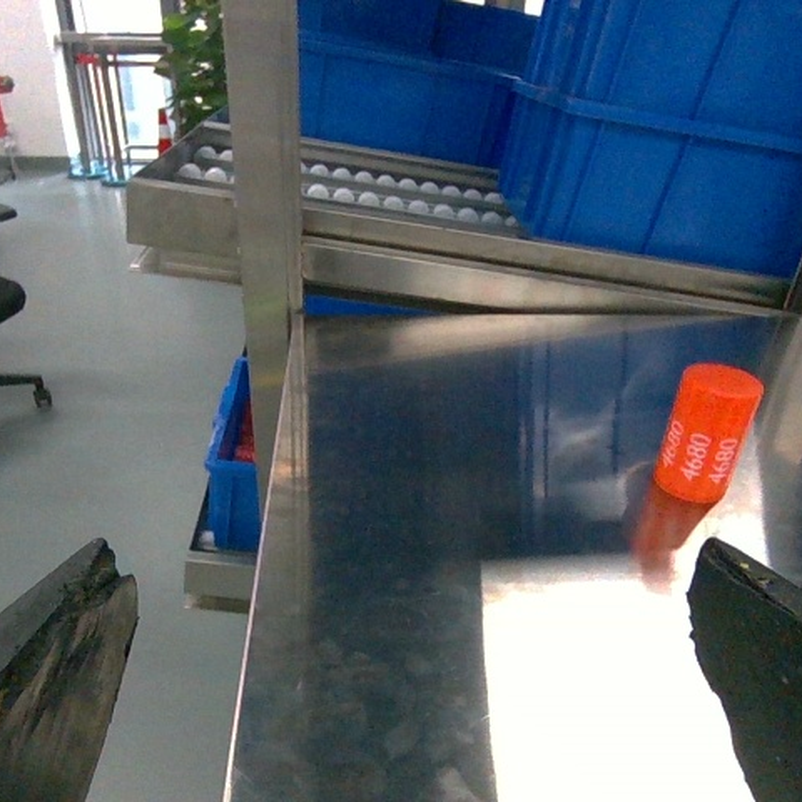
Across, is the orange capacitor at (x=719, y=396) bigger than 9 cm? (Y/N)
N
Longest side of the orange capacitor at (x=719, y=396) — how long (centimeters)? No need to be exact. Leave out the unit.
9
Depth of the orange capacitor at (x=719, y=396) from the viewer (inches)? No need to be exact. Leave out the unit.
16
